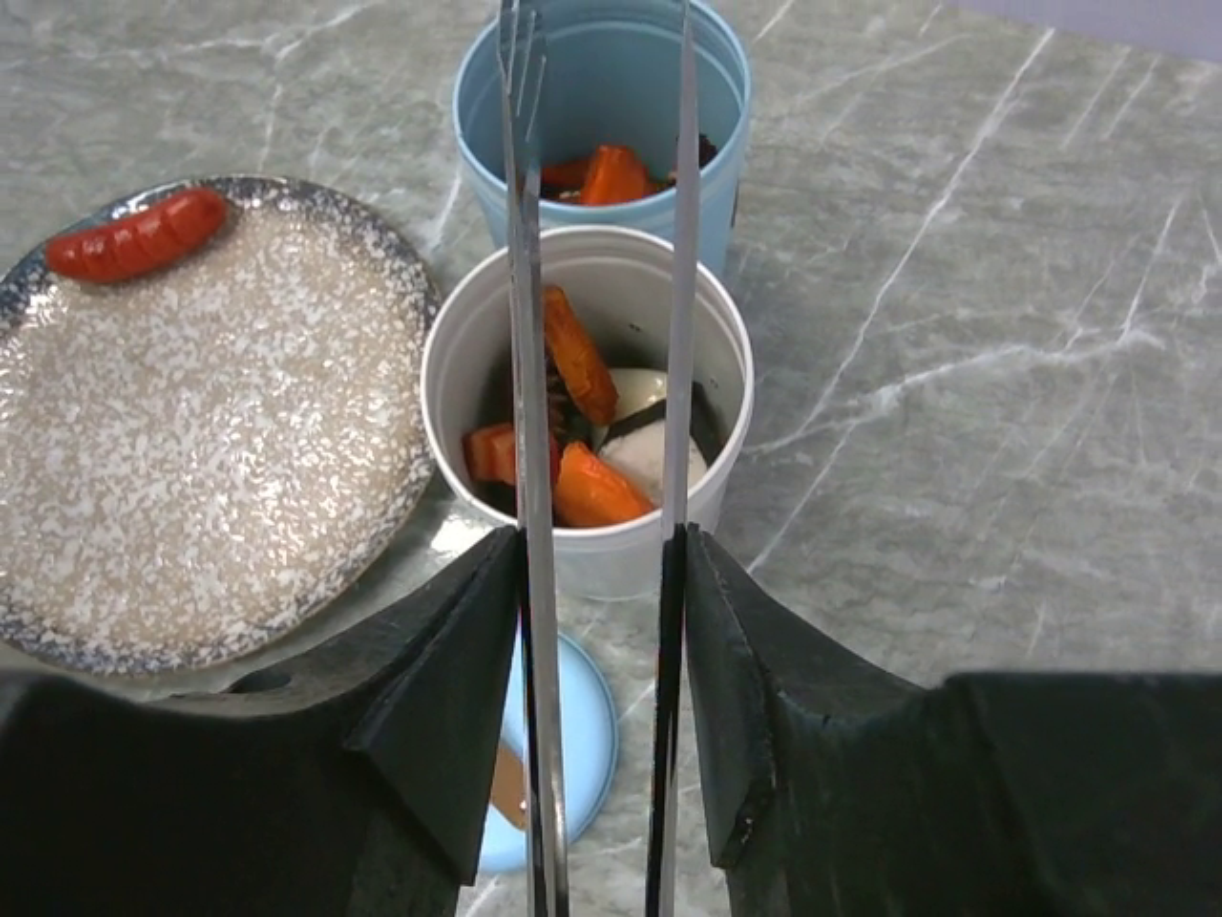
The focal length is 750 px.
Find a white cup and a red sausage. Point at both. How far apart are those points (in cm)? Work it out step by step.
White cup: at (613, 268), depth ≈ 26.3 cm
Red sausage: at (121, 249), depth ≈ 39.5 cm
Gap across the image ≈ 26.8 cm
Depth gap = 39.5 − 26.3 = 13.2 cm
Total distance = √(gap across the image² + depth gap²) = √(26.8² + 13.2²) = 29.9 cm
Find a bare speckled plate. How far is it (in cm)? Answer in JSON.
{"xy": [214, 447], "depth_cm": 38.5}
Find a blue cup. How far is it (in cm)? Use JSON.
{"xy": [613, 48], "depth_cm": 30.5}
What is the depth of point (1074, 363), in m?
0.389
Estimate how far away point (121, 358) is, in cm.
40.2
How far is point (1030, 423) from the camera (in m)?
0.380
